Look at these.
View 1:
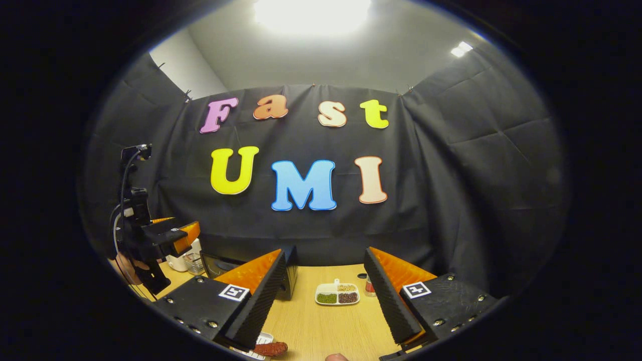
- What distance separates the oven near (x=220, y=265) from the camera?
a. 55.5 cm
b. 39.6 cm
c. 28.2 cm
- b
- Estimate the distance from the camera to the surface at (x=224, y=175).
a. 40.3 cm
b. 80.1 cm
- b
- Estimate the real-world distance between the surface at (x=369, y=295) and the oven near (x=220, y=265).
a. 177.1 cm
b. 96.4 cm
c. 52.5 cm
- c
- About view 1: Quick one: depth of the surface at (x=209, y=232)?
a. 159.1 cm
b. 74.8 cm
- b
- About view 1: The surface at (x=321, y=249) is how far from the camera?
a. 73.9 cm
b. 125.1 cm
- a
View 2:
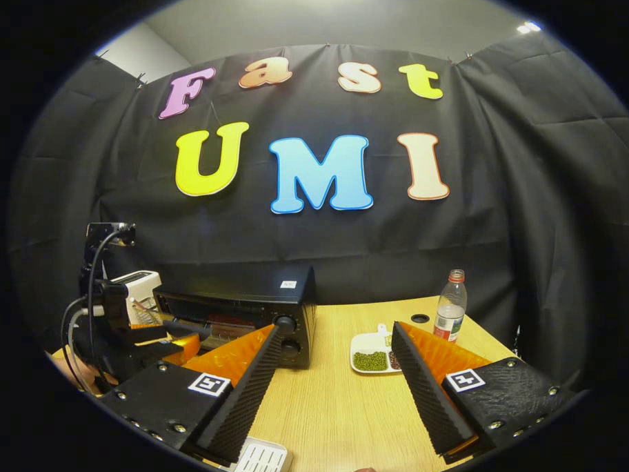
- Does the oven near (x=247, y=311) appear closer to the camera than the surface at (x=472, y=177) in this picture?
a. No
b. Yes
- b
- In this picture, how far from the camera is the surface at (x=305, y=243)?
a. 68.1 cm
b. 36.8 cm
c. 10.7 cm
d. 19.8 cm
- a
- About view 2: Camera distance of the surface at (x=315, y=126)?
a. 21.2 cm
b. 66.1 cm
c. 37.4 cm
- b
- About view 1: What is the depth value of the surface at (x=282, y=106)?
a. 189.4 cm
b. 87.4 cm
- b
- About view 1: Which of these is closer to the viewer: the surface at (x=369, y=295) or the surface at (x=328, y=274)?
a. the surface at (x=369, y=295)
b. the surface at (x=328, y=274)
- a
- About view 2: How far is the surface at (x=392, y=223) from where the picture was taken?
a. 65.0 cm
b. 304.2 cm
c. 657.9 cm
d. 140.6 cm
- a
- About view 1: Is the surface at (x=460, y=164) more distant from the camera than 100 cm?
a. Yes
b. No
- b
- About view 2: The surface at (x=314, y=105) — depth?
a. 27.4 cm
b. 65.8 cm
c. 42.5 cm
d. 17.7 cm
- b
